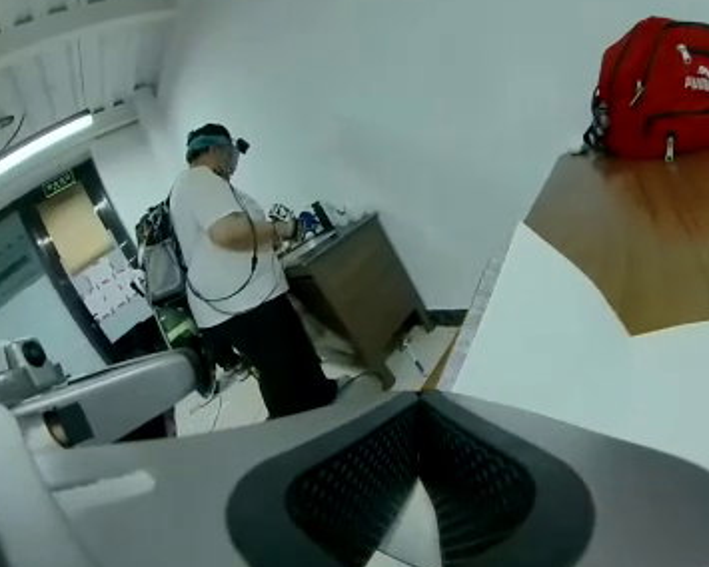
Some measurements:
Query: What is the depth value of the spot at pixel (666, 328)? Answer in a sentence.
Result: Its depth is about 6.8 inches.
Query: What's the additional depth of the spot at pixel (244, 208) compared with the spot at pixel (468, 102)? Tell me briefly.
Result: 13.5 inches more distance.
Query: I need the actual distance from the spot at pixel (350, 90) to the spot at pixel (472, 186), not the on-screen one. Answer in a sentence.
Result: It's about 25.4 inches.
Query: the depth at the spot at pixel (472, 186)? Answer in a sentence.
Result: Its depth is about 39.8 inches.
Query: What depth does the camera see the spot at pixel (256, 212) at? Tell me briefly.
Result: Roughly 48.1 inches.
Query: is the camera less than 100 inches away from the spot at pixel (350, 90)
Result: yep
Query: Distance of the spot at pixel (666, 328) relative to the spot at pixel (468, 102)? Answer in a sentence.
Result: It comes to 36.3 inches.
